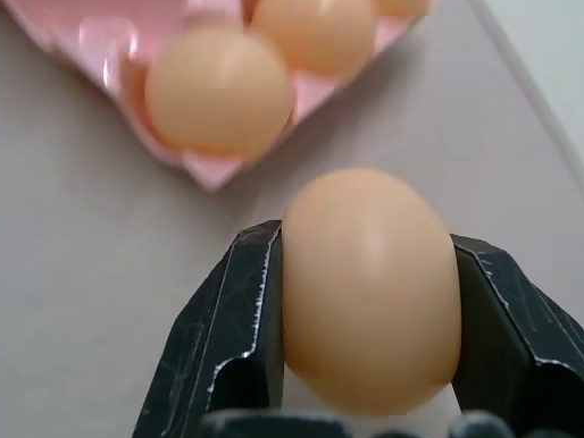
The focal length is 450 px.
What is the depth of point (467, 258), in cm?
7.9
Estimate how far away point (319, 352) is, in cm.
7.6
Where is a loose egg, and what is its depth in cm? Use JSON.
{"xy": [368, 284], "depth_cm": 7.5}
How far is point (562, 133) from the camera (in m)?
0.23
